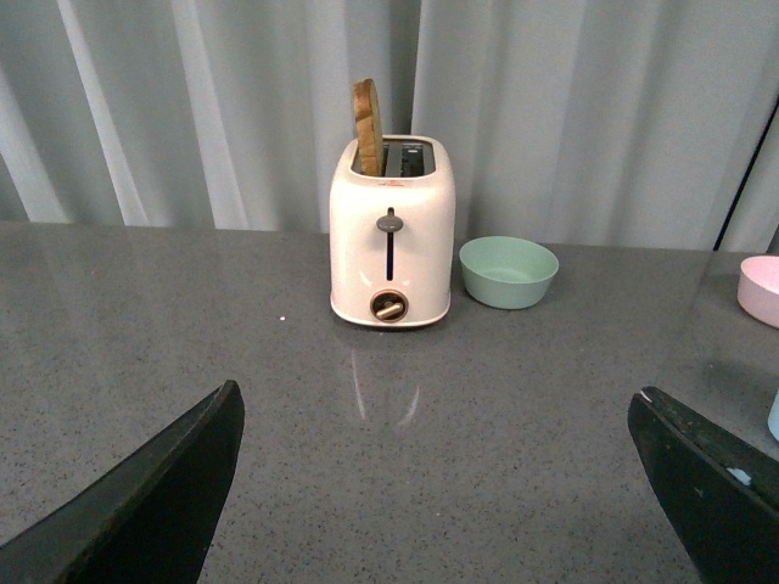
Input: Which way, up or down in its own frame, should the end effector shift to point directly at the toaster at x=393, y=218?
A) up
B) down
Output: B)
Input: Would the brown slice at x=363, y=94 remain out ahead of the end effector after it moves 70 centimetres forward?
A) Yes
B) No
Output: B)
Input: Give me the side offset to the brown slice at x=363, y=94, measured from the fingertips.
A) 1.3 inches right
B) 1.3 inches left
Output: B)
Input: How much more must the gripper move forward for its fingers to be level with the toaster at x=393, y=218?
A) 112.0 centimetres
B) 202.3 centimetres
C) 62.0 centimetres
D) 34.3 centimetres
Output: D)
